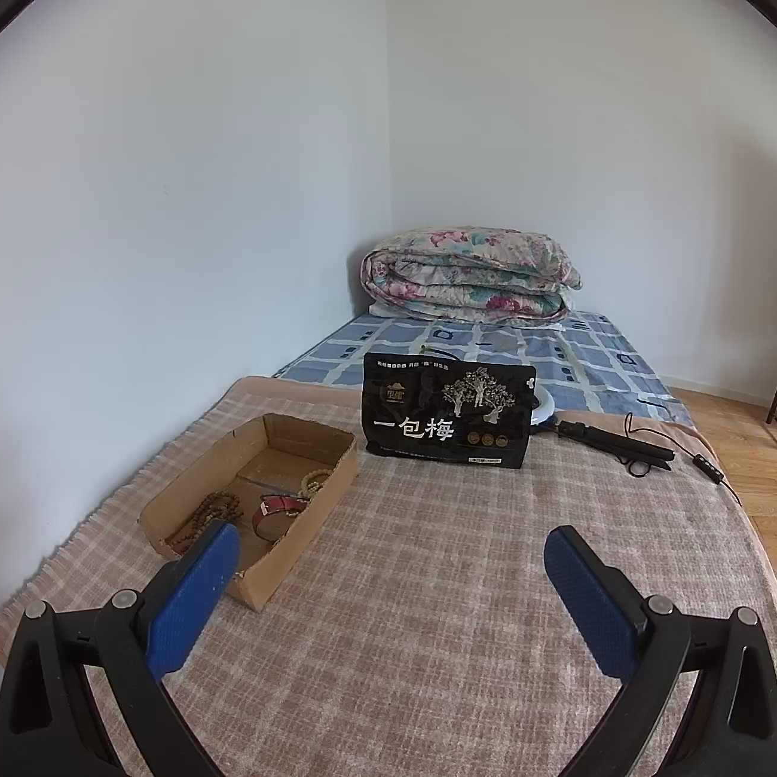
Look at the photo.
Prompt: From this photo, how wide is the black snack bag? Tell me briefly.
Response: Approximately 14.7 cm.

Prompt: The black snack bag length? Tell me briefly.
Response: 24.1 cm.

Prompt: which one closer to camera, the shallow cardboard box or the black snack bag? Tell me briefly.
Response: The shallow cardboard box, I think.

